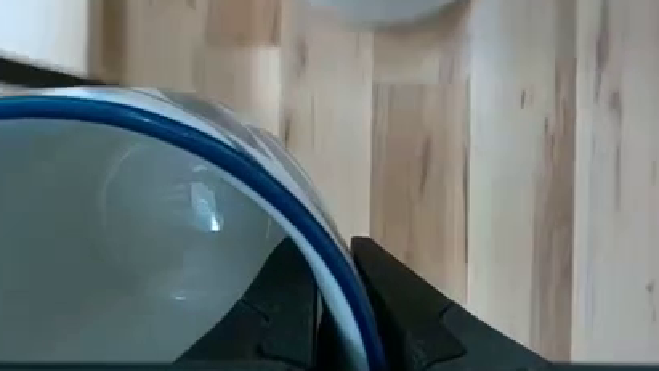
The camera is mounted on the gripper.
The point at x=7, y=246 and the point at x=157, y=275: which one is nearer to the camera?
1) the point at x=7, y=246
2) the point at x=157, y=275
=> 1
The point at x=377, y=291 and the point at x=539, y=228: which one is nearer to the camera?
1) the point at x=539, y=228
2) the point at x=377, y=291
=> 2
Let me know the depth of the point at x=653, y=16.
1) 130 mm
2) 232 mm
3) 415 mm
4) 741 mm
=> 2
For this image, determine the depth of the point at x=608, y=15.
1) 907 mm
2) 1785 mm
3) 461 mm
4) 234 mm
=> 4
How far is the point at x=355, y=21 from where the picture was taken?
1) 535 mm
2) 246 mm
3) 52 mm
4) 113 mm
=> 2
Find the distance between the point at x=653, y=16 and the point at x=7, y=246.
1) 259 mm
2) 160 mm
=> 1
